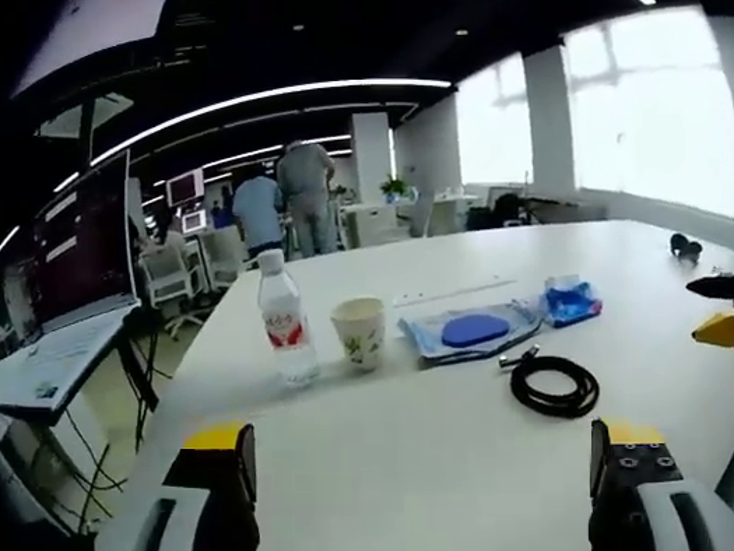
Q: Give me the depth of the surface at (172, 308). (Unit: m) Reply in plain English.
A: In camera coordinates, the surface at (172, 308) has a depth of 2.739 m.
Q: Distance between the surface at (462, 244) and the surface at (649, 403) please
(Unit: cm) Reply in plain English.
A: The straight-line distance between the surface at (462, 244) and the surface at (649, 403) is 86.2 cm.
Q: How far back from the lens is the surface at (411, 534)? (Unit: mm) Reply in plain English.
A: From the viewpoint of this photo, the surface at (411, 534) is 157 mm away.
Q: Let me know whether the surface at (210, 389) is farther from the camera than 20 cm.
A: Yes
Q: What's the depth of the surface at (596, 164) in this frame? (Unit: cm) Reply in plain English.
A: The camera is separated from the surface at (596, 164) by 201.9 cm.
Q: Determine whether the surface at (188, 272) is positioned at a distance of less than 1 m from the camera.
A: No
